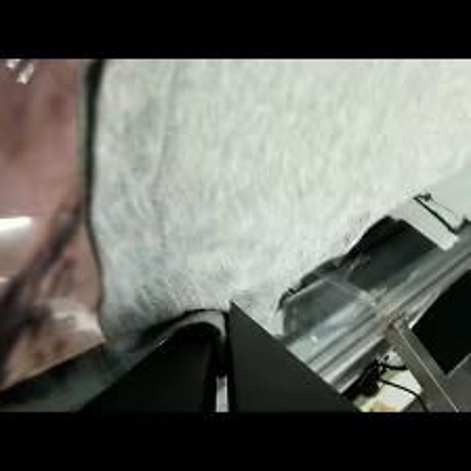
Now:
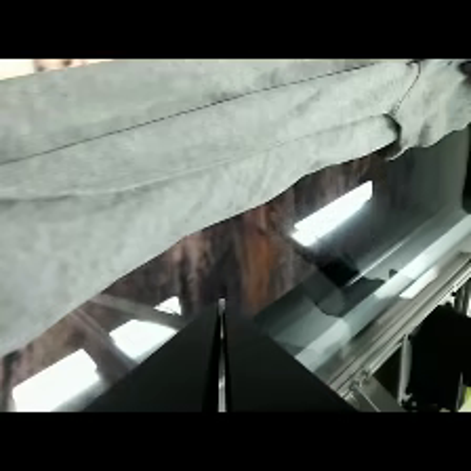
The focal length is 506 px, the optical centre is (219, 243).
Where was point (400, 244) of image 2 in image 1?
out of view
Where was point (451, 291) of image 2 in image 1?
out of view
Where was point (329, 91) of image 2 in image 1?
out of view
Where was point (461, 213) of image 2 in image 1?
out of view
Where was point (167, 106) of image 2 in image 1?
out of view
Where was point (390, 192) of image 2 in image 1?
out of view
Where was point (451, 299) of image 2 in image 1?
out of view
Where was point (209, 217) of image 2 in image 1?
out of view
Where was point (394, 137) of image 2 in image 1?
out of view
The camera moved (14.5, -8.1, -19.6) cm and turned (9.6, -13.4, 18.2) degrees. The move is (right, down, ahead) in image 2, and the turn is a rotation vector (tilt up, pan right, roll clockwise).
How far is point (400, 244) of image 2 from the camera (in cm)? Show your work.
Match in image 1: out of view, so can't triangulate
Depth by eye ≈ 66.3 cm
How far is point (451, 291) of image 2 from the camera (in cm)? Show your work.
Match in image 1: out of view, so can't triangulate
Depth by eye ≈ 76.5 cm
